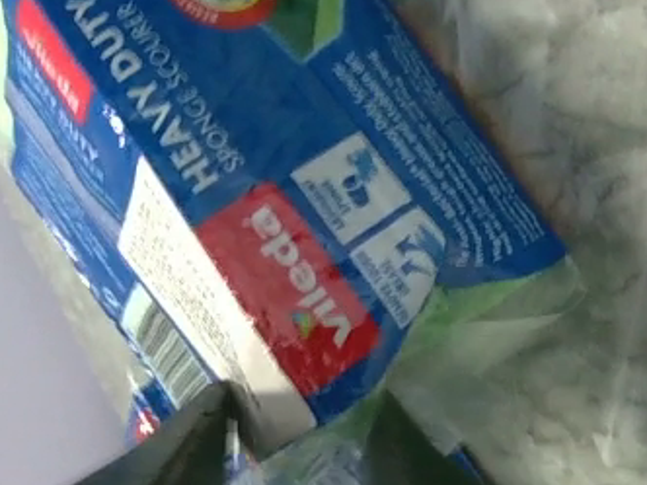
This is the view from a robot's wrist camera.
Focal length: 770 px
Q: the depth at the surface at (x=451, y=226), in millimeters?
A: roughly 130 mm
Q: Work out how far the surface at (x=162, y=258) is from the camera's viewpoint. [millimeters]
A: roughly 132 mm
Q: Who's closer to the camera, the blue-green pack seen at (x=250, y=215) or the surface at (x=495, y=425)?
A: the blue-green pack seen at (x=250, y=215)
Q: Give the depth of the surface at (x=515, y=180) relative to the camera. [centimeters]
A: roughly 13.9 cm
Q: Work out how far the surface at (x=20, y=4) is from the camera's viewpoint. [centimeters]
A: roughly 12.7 cm
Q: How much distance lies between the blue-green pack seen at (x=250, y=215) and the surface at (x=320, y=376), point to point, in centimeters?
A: roughly 2.8 cm
